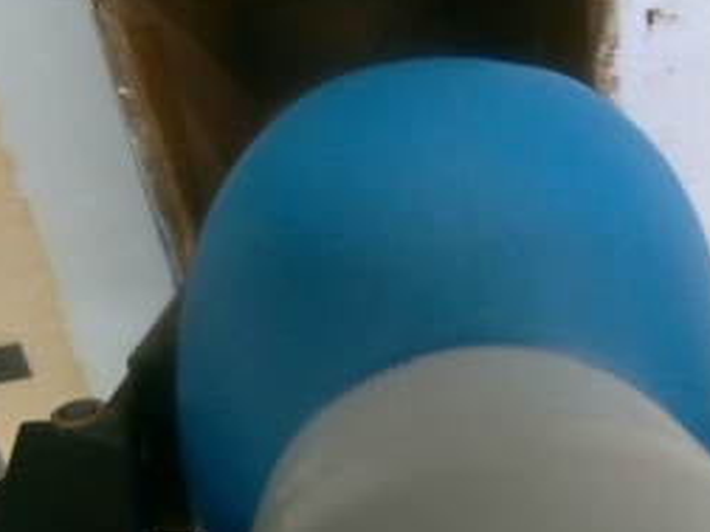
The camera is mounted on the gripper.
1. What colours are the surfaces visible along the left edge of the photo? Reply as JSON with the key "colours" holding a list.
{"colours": ["white", "tan"]}
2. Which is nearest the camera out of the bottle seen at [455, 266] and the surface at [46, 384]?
the bottle seen at [455, 266]
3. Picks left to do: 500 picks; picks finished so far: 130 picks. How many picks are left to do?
There are 500 picks left to do.
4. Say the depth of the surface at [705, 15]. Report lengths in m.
0.271 metres
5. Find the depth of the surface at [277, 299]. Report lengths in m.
0.081 metres
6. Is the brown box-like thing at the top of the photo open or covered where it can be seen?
It is open, with its dark inside showing.
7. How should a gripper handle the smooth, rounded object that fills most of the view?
Grip it gently but firmly around its sides, since its smooth, curved surface could slip.
